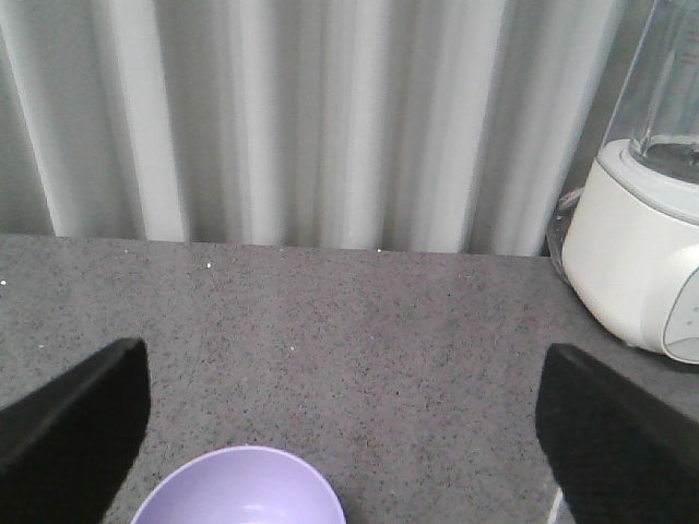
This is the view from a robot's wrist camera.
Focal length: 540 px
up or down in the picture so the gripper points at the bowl down
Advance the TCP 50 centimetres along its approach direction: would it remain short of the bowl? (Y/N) N
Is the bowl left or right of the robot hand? left
